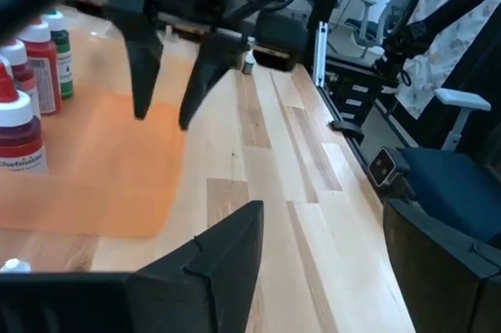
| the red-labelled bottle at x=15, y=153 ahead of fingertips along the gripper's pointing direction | 0.126 meters |
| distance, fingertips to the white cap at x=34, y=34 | 0.348 meters |
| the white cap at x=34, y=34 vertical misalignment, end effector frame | up by 0.067 meters |
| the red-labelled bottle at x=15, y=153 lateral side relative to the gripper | left |
